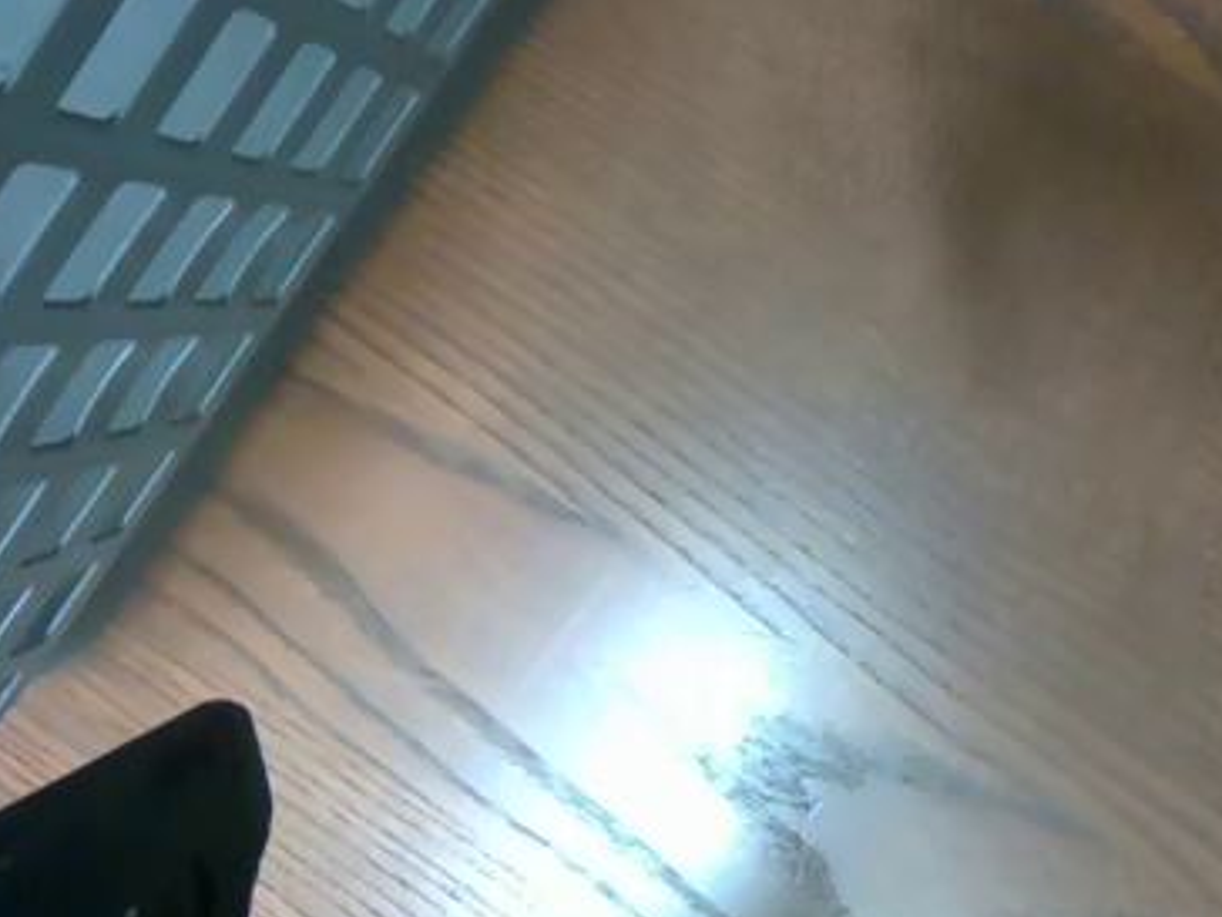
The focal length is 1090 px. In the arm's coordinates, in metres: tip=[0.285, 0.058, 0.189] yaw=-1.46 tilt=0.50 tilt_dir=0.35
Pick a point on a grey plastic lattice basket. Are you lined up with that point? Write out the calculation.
Grey plastic lattice basket: at (109, 11)
Going straight down, the gripper lands at: (867, 530)
Gap right in the picture ~ -0.108 m
Gap up in the picture ~ 0.090 m
Picture right, in the arm's axes = (cos(yaw), sin(yaw)) = (cos(-1.46), sin(-1.46)) = (0.111, -0.994)
Picture up, in the arm's axes = (-sin(yaw), cos(yaw)) = (0.994, 0.111)
Move = gap right * picture right + gap up * picture up = -0.108 * (0.111, -0.994) + 0.090 * (0.994, 0.111) = (0.077, 0.117) m
Goal = tip + move = (0.285, 0.058) + (0.077, 0.117) = (0.362, 0.175) m
Distance to move = sqrt(0.077**2 + 0.117**2) = 0.140 m
Lined up (within 0.02 m)? 0.140 >= 0.02, so no
